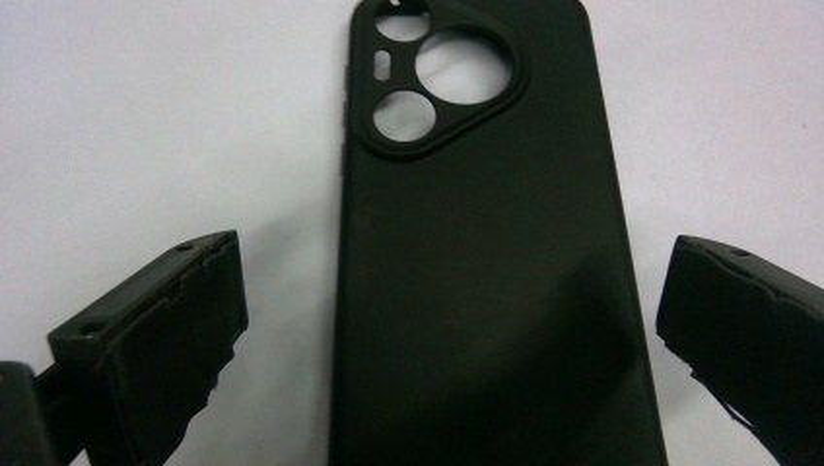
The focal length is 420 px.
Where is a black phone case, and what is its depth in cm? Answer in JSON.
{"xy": [486, 263], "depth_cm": 10.9}
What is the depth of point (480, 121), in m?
0.122
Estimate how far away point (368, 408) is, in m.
0.099
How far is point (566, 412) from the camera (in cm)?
9.8
